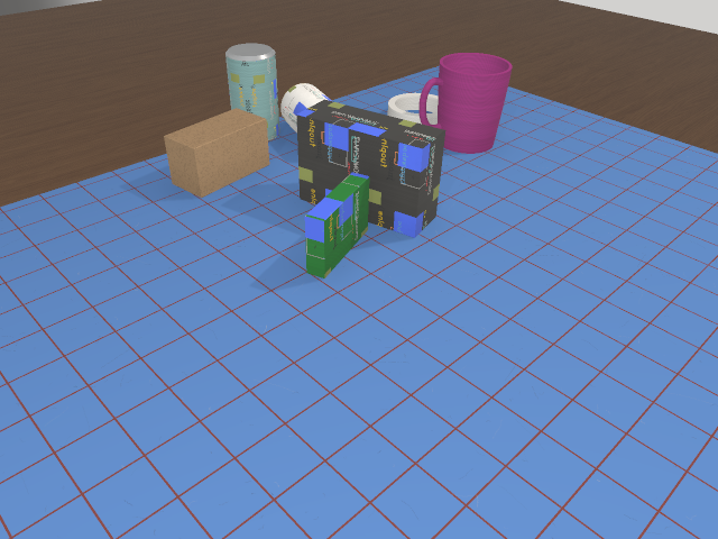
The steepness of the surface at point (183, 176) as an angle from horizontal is 90°.
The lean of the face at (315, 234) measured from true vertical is 0°.
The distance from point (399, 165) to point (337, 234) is 10 centimeters.
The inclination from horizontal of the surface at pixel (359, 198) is 90°.
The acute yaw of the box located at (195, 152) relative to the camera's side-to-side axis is 52°.
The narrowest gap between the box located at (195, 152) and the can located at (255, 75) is 3 centimeters.
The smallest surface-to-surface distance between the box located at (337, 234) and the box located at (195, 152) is 18 centimeters.
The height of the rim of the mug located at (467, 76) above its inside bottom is 11 centimeters.
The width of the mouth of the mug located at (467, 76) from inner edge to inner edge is 9 centimeters.
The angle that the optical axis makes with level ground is 36°.
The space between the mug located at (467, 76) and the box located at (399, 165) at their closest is 15 centimeters.
